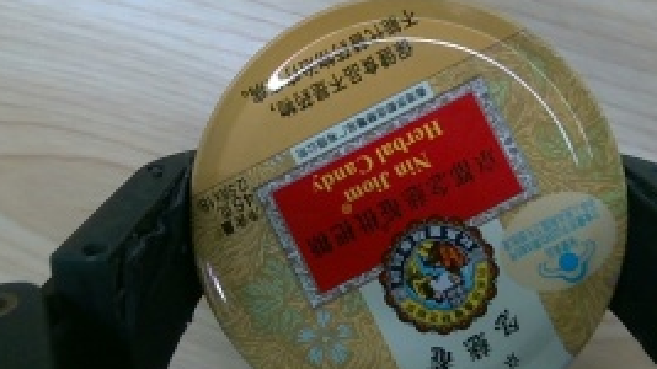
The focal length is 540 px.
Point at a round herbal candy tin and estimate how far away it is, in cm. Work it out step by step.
Position in the image: (412, 193)
Edge pixels: (195, 214), (626, 214)
Apparent size = 626 - 195 = 431 px
Actual size ≈ 6.2 cm
Depth = focal length * actual size / apparent size = 540 * 6.2 / 431 = 7.8 cm
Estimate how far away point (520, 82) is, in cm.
7.5
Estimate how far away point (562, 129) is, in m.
0.07
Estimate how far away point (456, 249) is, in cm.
7.5
